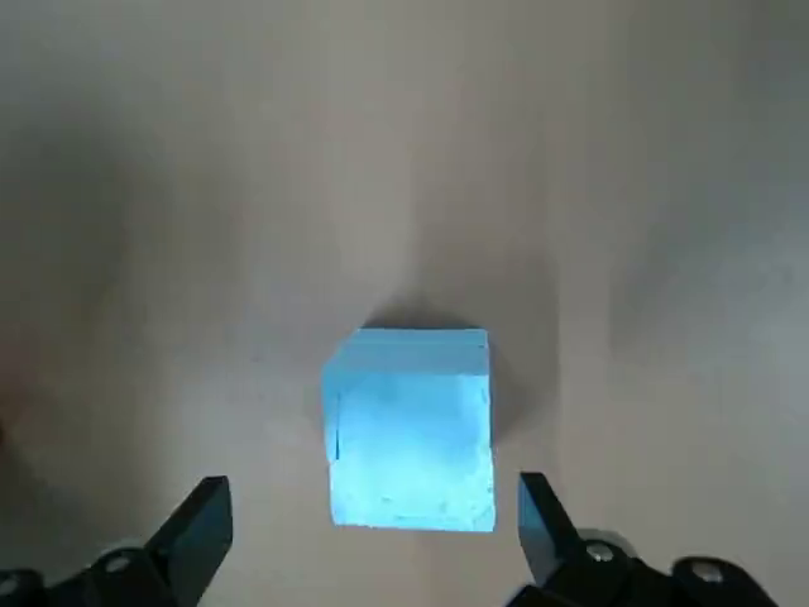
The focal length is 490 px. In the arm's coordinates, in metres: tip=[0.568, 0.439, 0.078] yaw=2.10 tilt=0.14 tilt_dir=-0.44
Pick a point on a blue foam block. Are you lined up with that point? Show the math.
Blue foam block: pixel (411, 429)
Spot straight below the gripper: (381, 469)
Error right in the picture ≈ 0.009 m
Error up in the picture ≈ 0.014 m
Picture right, in the arm's axes = (cos(yaw), sin(yaw)) = (cos(2.10), sin(2.10)) = (-0.505, 0.863)
Picture up, in the arm's axes = (-sin(yaw), cos(yaw)) = (-0.863, -0.505)
Move = error right × picture right + error up × picture up = 0.009 × (-0.505, 0.863) + 0.014 × (-0.863, -0.505) = (-0.017, 0.001) m
Goal = tip + move = (0.568, 0.439) + (-0.017, 0.001) = (0.551, 0.440) m
Length of the move = √((-0.017)² + 0.001²) = 0.017 m
Lined up (within 0.02 m)? 0.017 < 0.02, so yes
